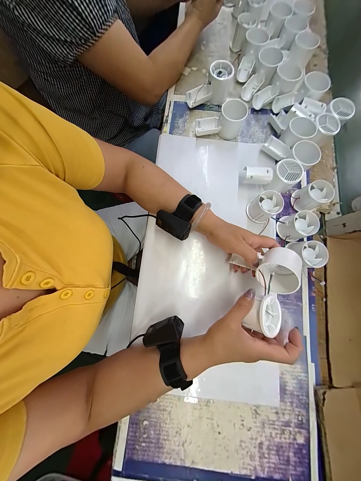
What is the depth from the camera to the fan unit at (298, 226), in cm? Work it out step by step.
Edges: (276, 232), (319, 219)
Actual span across the view ≈ 9.4 cm
Apparent span = √((319 − 276)² + (232 − 219)²) = 45 px
Focal length ≈ 150 px
Depth = focal length × actual span / apparent span = 150 × 9.4 / 45 = 31.3 cm
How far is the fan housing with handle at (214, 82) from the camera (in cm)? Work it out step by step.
Edges: (230, 62), (189, 108)
Actual span across the view ≈ 15.2 cm
Apparent span = √((230 − 189)² + (108 − 62)²) = 62 px
Depth = focal length × actual span / apparent span = 150 × 15.2 / 62 = 36.8 cm
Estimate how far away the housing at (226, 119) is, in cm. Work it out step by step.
Edges: (196, 136), (246, 104)
Actual span across the view ≈ 14.3 cm
Apparent span = √((246 − 196)² + (136 − 104)²) = 59 px
Depth = focal length × actual span / apparent span = 150 × 14.3 / 59 = 36.4 cm
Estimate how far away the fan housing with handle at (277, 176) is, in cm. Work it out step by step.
Edges: (242, 183), (304, 170)
Actual span across the view ≈ 13.9 cm
Apparent span = √((304 − 242)² + (183 − 170)²) = 63 px
Depth = focal length × actual span / apparent span = 150 × 13.9 / 63 = 33.1 cm
